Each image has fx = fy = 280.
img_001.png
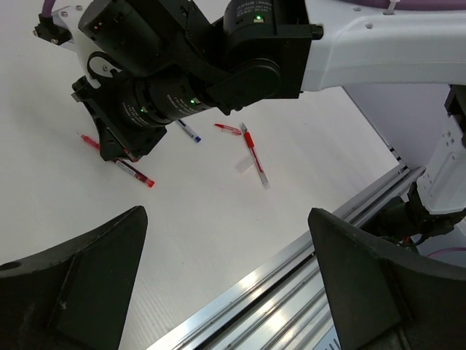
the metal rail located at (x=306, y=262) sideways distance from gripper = right: 5 in
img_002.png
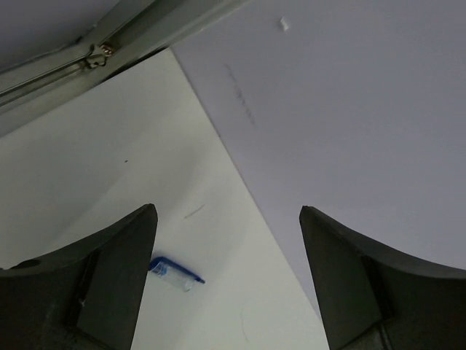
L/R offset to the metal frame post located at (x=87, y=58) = left: 3 in
